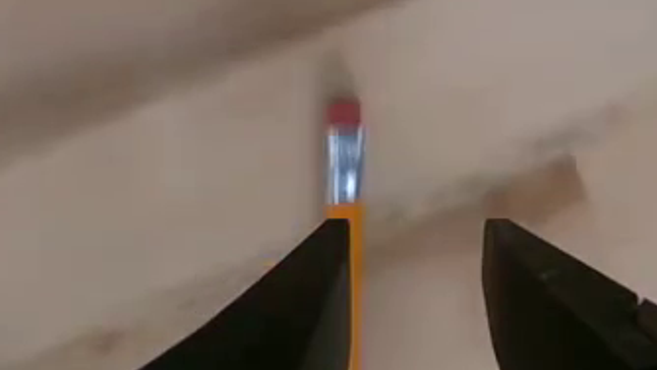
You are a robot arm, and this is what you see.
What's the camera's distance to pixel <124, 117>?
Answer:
125 mm
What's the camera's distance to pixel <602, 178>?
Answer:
136 mm
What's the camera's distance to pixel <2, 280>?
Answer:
130 mm
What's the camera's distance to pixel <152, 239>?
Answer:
131 mm
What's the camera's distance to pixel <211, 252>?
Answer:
132 mm
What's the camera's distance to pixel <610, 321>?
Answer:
68 mm
